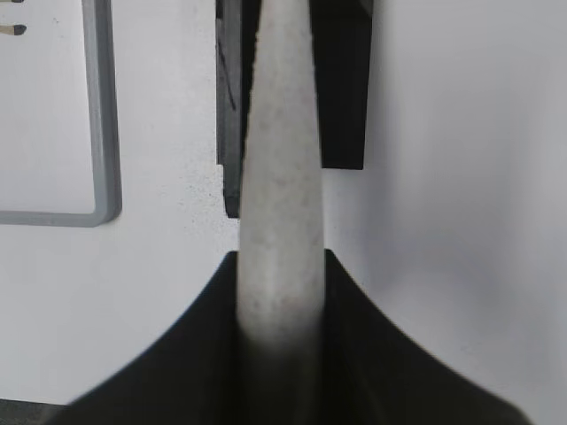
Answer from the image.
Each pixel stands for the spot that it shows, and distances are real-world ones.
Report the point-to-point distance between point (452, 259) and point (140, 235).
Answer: 6.7 inches
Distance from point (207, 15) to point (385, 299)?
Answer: 7.0 inches
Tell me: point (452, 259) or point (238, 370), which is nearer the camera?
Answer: point (238, 370)
